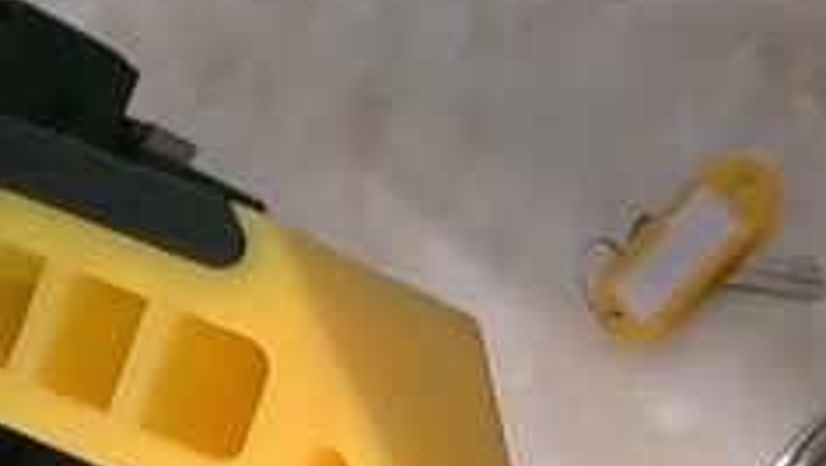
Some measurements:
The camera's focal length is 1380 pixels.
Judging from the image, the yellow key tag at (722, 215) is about 5 centimeters long.
